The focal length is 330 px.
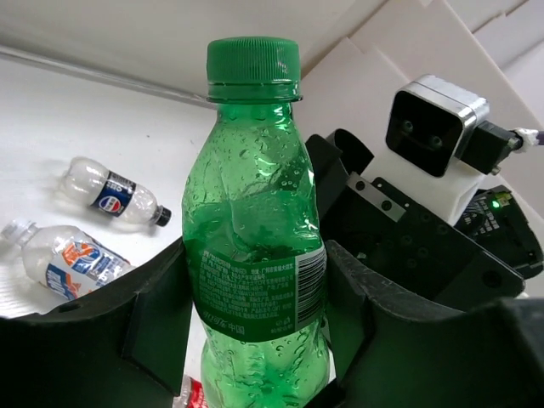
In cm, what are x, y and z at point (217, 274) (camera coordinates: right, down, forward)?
(-1.8, 2.1, 10.7)

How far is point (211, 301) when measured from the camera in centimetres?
11.0

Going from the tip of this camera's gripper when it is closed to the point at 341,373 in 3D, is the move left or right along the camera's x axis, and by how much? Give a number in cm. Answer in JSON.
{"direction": "right", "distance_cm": 2.7}

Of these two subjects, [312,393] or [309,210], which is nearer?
[309,210]

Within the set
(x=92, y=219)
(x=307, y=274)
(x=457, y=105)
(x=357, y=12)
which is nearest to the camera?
(x=307, y=274)

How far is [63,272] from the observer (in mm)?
356

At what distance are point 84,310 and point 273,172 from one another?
0.063m

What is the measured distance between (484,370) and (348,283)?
0.055 metres

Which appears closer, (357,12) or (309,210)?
(309,210)

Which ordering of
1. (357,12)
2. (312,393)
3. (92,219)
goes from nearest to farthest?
(312,393) → (92,219) → (357,12)

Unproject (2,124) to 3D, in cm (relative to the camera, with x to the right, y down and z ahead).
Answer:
(-36.8, -11.4, 44.6)

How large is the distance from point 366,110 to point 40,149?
2.369 feet

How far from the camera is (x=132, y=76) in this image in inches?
27.03

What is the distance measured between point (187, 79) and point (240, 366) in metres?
0.765

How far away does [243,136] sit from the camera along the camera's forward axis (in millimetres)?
107

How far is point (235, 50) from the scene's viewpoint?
97 millimetres

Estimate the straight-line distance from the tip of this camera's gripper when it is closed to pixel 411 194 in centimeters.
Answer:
9.8

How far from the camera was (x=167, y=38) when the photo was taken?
64.5 cm

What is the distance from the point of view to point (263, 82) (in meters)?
0.098

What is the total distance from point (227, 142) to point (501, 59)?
5.207ft

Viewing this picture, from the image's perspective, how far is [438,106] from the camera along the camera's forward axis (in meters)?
0.164

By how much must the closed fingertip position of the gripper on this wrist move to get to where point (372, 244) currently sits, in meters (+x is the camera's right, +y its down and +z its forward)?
(0.063, 0.005, 0.045)

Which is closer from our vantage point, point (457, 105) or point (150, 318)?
point (150, 318)

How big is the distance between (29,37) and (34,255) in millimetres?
391

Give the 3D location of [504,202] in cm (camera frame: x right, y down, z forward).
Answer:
(15.0, -0.4, 21.5)

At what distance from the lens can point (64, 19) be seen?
0.528 meters

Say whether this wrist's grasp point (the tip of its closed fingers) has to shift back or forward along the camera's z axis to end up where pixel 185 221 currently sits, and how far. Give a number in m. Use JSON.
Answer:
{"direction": "back", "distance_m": 0.032}
